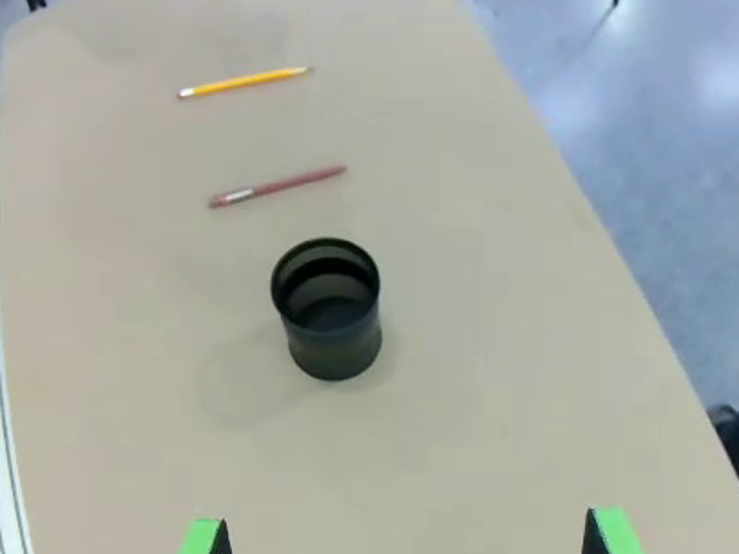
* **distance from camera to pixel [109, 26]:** 81cm
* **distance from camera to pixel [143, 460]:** 52cm
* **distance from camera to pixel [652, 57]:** 211cm
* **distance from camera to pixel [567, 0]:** 223cm
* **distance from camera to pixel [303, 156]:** 68cm
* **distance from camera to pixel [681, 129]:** 194cm
